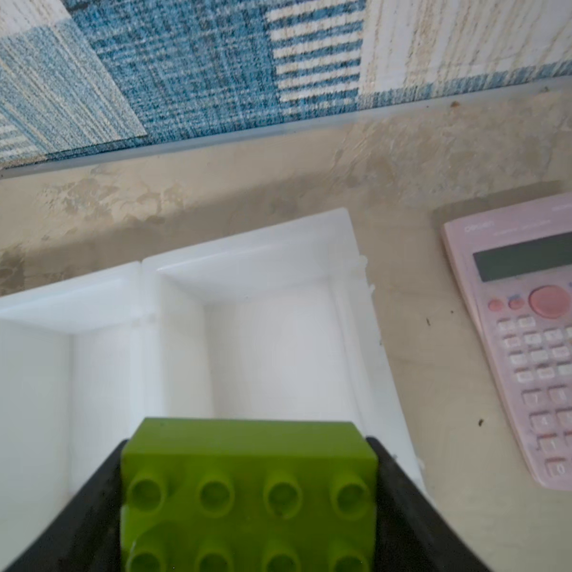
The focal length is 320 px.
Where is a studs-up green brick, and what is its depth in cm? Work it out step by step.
Location: (247, 495)
Edges: (124, 495), (374, 495)
Size in the image = 374 - 124 = 250 px
Physical size ≈ 5.1 cm
Distance from the camera = focal length · physical size / size in the image = 320 · 5.1 / 250 = 6.5 cm
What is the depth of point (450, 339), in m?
0.211
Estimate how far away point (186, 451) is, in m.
0.066
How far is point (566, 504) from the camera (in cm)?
17.6
